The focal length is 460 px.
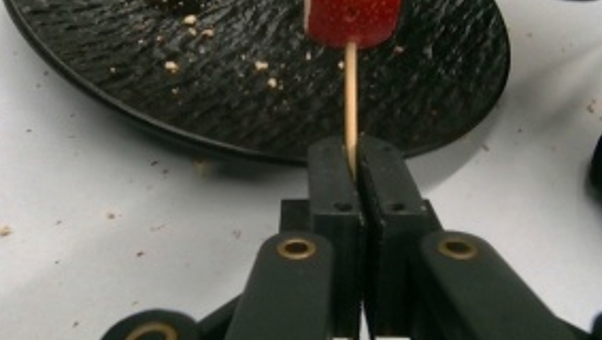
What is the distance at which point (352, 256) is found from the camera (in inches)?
3.10

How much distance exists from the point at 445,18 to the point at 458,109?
0.067 meters

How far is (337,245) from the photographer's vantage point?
78mm

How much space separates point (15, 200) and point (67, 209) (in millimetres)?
14

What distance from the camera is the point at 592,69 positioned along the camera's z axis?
9.71 inches

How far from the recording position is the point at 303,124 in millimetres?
152

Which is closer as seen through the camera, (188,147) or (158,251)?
(158,251)

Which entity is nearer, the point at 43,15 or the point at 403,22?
the point at 43,15

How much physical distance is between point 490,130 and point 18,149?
17.8cm

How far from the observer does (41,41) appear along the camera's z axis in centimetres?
13.7

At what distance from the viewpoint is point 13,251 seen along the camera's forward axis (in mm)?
124

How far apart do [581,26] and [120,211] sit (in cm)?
27.9

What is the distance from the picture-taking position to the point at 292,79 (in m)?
0.171

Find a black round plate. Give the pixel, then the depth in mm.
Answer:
[115, 75], 140 mm

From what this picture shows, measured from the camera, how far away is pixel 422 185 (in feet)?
0.559

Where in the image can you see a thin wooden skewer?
[352,90]

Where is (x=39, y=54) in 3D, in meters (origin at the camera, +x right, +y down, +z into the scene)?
(-0.077, -0.034, 0.135)

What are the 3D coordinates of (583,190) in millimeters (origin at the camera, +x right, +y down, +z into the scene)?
(117, 8, 190)

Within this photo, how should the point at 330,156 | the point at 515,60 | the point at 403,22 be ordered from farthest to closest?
1. the point at 515,60
2. the point at 403,22
3. the point at 330,156
